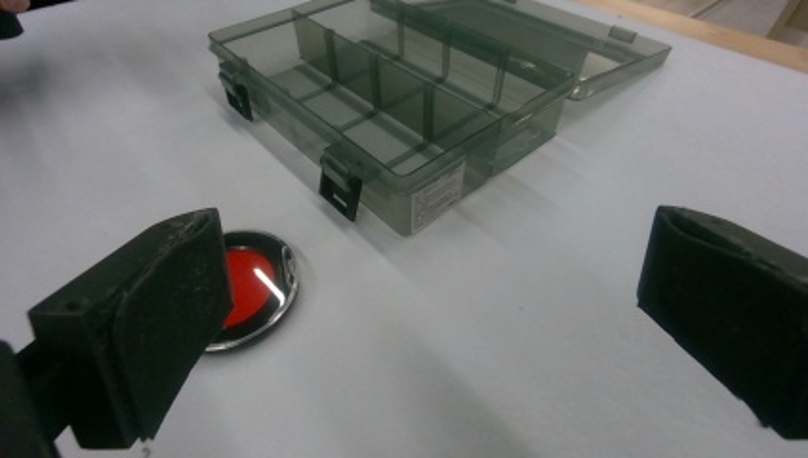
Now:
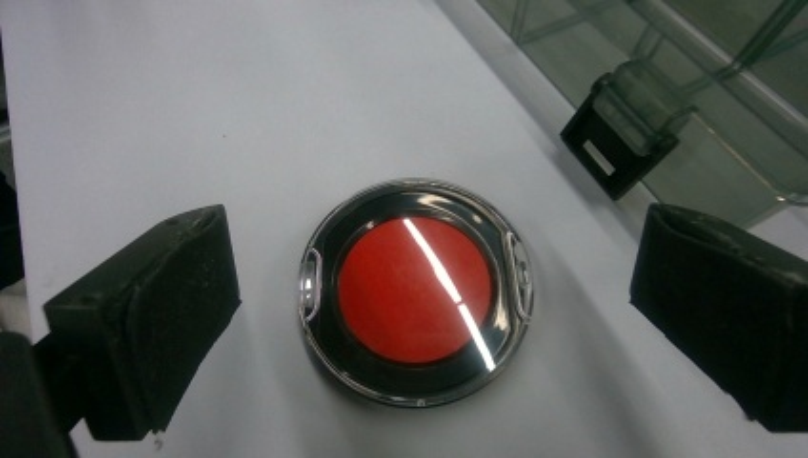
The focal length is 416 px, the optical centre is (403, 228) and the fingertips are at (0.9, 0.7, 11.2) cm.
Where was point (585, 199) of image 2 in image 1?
[339, 226]
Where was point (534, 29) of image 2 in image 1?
[309, 140]
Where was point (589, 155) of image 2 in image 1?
[335, 200]
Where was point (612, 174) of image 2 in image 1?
[346, 207]
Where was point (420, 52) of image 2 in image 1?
[241, 164]
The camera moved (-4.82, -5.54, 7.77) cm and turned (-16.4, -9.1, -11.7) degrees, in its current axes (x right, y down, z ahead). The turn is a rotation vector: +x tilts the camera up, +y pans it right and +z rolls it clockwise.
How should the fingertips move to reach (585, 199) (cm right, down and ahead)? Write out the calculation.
Match in image 1: (339, 226)
Lens distortion: small
Without the rotation = (339, 226) rotated by (16.4, 9.1, 11.7) degrees = (418, 98)
Parallax in x = 418 - 585 = -167 px
Pixels from centre = 418 - 403 = 15 px
Depth = (focal length * move right - pixels from centre * move ahead) / parallax = (416 * (-4.82) - 15 * 7.77) / (-167) = (-2005.12 - 116.55) / (-167) = -2121.67 / (-167) = 12.7 cm
Right of the camera = (x - centre x) * depth / focal length = (585 - 403) * 12.7 / 416 = 5.6 cm
Down from the camera = (y - centre y) * depth / focal length = (199 - 228) * 12.7 / 416 = -0.9 cm
Offset = (right, down, depth) - fingertips = (5.6, -0.9, 12.7) - (0.9, 0.7, 11.2) = (4.7, -1.6, 1.5) cm
Between the fingers? no
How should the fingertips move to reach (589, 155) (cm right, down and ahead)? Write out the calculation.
Match in image 1: (335, 200)
Lens distortion: small
Without the rotation = (335, 200) rotated by (16.4, 9.1, 11.7) degrees = (420, 69)
Parallax in x = 420 - 589 = -169 px
Pixels from centre = 420 - 403 = 17 px
Depth = (focal length * move right - pixels from centre * move ahead) / parallax = (416 * (-4.82) - 17 * 7.77) / (-169) = (-2005.12 - 132.09) / (-169) = -2137.21 / (-169) = 12.6 cm
Right of the camera = (x - centre x) * depth / focal length = (589 - 403) * 12.6 / 416 = 5.6 cm
Down from the camera = (y - centre y) * depth / focal length = (155 - 228) * 12.6 / 416 = -2.2 cm
Offset = (right, down, depth) - fingertips = (5.6, -2.2, 12.6) - (0.9, 0.7, 11.2) = (4.7, -2.9, 1.4) cm
Between the fingers? no
